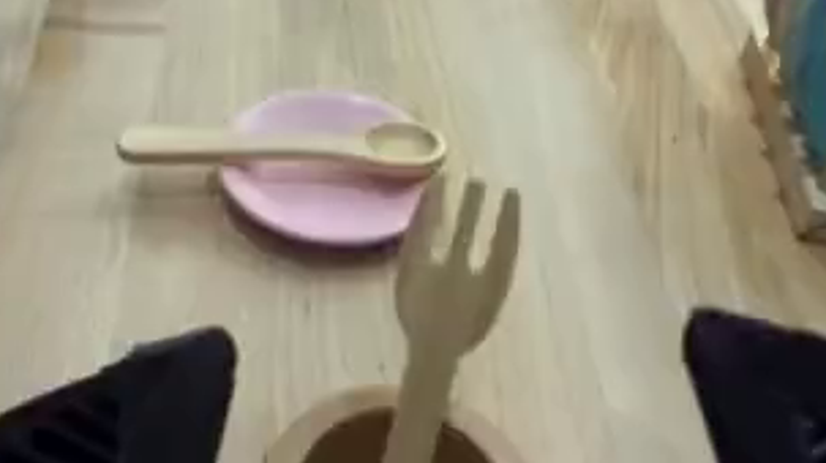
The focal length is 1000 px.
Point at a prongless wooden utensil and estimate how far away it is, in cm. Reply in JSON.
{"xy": [396, 151], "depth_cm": 34.8}
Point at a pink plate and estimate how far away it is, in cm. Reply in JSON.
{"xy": [323, 205], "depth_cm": 33.6}
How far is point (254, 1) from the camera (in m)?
0.424
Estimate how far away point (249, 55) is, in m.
0.397
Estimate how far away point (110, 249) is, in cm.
31.4
